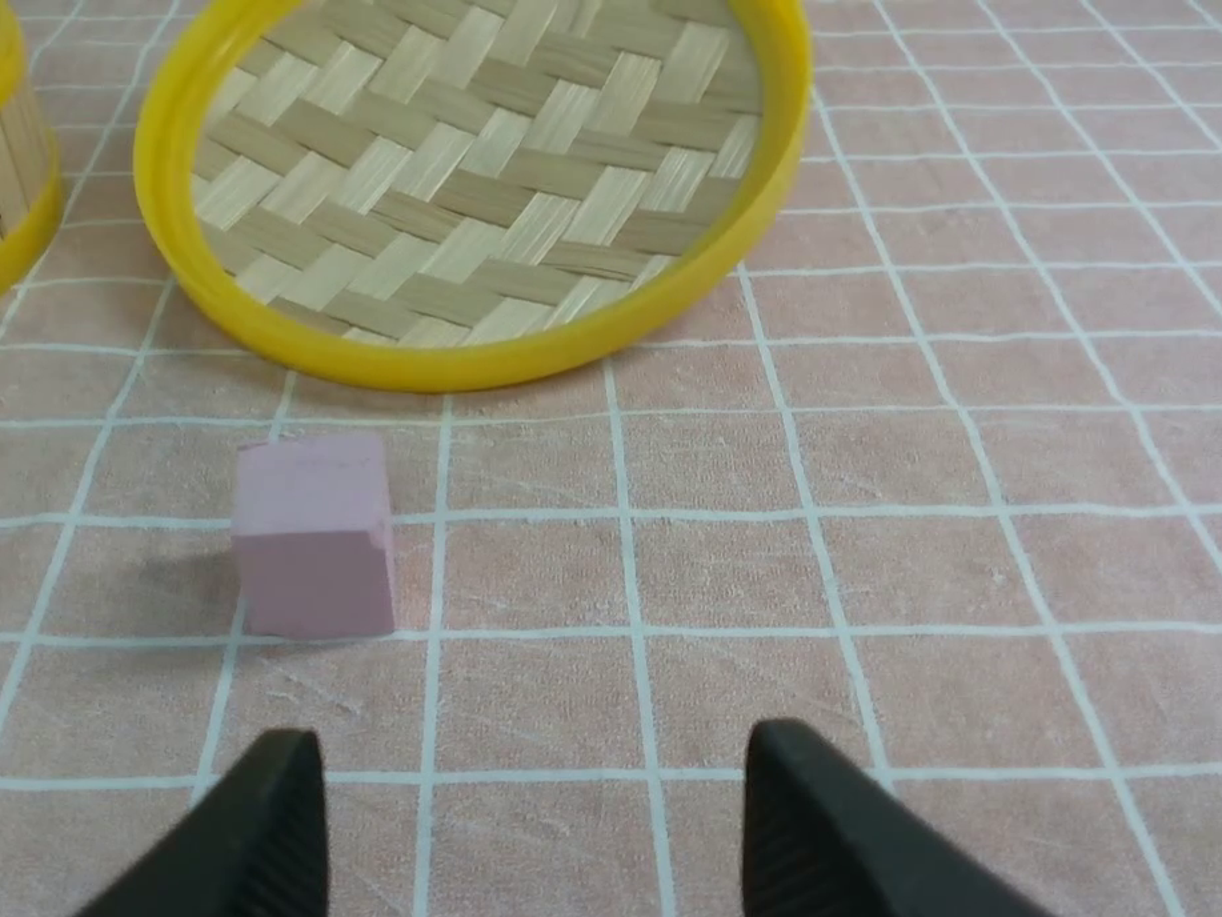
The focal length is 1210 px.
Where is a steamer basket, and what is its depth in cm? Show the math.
Position in the image: (459, 181)
Opposite edges: (139, 195), (785, 195)
Size in the image = 785 - 139 = 646 px
Physical size ≈ 21.7 cm
Depth = focal length * physical size / size in the image = 1210 * 21.7 / 646 = 40.6 cm
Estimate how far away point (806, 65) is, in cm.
37.1
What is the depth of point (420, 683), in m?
0.27
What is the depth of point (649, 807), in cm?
24.7
